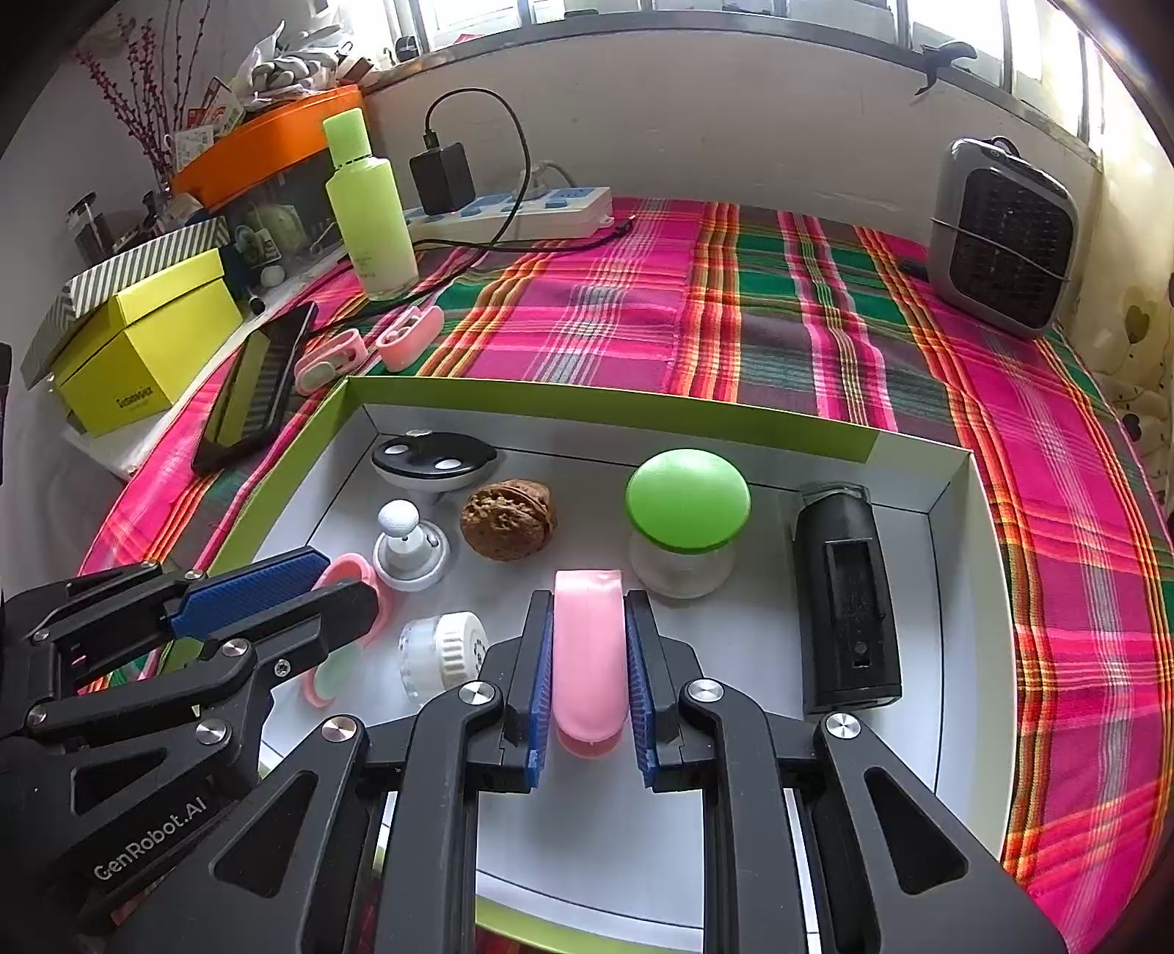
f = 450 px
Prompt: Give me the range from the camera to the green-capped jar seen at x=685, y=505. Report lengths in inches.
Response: Maybe 4.5 inches.

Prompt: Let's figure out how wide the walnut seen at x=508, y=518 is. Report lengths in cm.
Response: 2.9 centimetres

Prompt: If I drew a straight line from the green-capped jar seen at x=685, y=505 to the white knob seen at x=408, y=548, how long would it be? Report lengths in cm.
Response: Estimated: 8.3 centimetres.

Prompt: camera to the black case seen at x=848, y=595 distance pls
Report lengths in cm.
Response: Close to 10.1 centimetres.

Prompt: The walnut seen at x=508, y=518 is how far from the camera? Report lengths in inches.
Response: Its depth is about 5.0 inches.

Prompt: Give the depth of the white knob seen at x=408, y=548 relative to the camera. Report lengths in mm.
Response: 131 millimetres or so.

